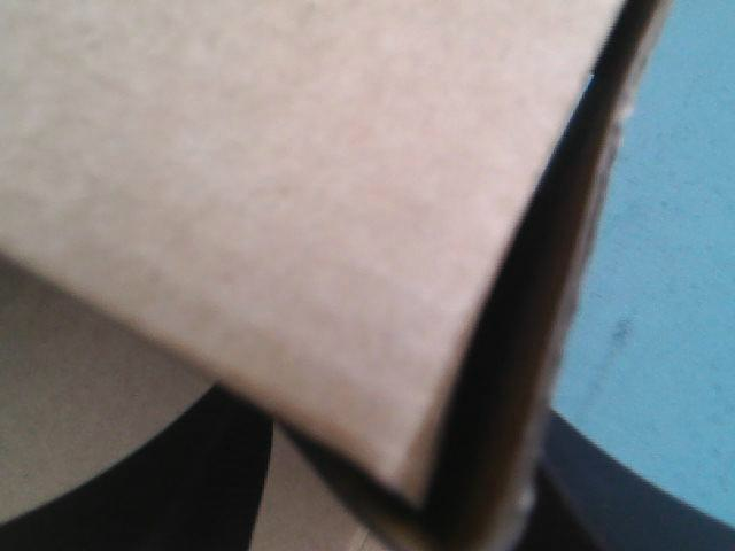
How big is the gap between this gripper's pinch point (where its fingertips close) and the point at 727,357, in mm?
174

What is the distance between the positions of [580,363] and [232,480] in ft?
0.573

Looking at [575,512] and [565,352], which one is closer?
[575,512]

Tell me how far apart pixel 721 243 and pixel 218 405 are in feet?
0.736

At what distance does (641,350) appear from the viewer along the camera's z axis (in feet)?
0.751

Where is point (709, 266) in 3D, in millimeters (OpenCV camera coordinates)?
(141, 7, 236)

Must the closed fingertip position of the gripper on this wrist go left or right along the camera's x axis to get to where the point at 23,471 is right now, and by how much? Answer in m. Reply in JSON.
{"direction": "left", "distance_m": 0.140}

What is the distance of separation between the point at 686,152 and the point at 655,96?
0.093 ft

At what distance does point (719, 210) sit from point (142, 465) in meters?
0.248

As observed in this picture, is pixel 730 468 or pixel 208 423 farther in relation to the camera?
pixel 730 468

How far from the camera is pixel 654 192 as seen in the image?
246mm

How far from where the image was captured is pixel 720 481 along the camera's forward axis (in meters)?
0.212

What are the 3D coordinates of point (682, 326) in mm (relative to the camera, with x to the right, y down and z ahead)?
(127, 31, 230)

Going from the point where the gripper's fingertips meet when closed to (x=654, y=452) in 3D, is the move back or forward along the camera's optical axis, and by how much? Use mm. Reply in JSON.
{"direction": "forward", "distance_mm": 95}

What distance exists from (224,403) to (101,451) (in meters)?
0.170

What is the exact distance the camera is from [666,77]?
258mm

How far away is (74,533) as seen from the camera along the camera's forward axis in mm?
60

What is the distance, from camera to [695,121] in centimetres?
25.4

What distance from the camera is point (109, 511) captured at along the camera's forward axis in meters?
0.066

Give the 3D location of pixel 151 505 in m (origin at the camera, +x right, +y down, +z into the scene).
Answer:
(-0.025, 0.030, 0.067)

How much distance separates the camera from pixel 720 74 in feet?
0.846

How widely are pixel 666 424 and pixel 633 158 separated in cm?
11.1

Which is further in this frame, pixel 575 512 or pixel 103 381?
pixel 103 381

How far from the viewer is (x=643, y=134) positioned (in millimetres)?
252

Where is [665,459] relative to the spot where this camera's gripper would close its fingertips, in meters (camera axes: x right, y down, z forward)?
(0.112, 0.048, 0.094)
